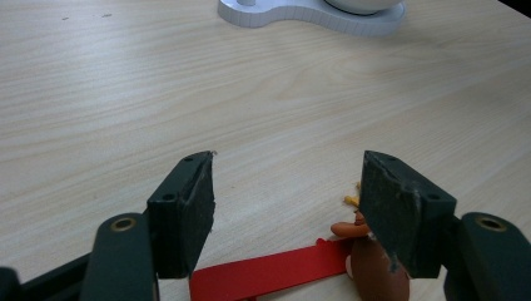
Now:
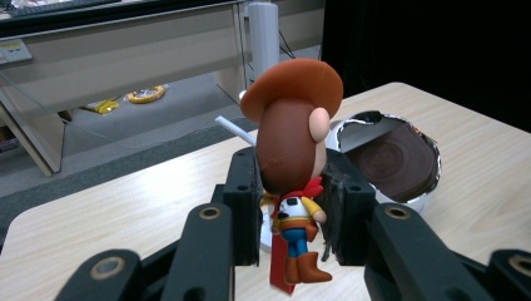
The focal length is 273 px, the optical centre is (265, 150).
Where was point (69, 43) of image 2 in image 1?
out of view
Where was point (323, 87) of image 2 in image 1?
moved
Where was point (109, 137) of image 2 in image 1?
out of view
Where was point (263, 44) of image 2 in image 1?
out of view
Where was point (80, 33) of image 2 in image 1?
out of view
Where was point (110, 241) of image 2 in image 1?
out of view
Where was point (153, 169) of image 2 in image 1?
out of view
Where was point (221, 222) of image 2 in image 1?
on the gripper
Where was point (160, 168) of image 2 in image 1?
out of view
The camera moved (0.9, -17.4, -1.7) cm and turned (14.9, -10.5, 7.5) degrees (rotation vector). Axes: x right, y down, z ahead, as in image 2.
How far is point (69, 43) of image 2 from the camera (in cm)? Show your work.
Match in image 1: out of view, so can't triangulate
Depth by eye ≈ 112.9 cm
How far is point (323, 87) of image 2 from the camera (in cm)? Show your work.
Match in image 1: it moved, so can't triangulate
Depth by eye ≈ 10.3 cm
